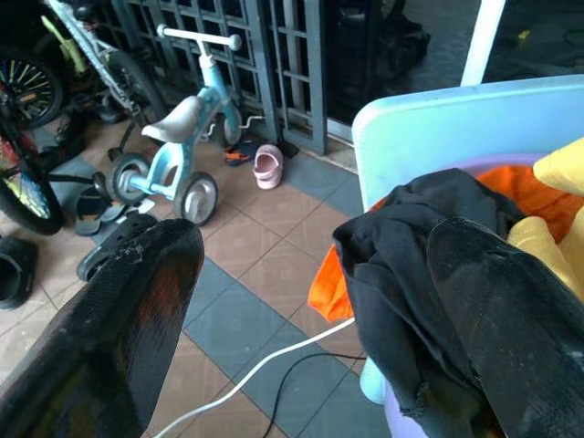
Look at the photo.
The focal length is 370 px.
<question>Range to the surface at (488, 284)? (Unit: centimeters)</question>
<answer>Around 7.3 centimeters</answer>
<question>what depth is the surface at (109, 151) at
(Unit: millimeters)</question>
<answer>Around 1333 millimeters</answer>
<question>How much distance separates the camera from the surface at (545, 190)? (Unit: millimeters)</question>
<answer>Around 331 millimeters</answer>
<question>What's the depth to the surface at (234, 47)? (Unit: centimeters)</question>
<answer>Around 106.0 centimeters</answer>
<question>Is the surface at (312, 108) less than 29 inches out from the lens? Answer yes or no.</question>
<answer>No</answer>
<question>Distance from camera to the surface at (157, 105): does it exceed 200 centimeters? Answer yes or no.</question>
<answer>No</answer>
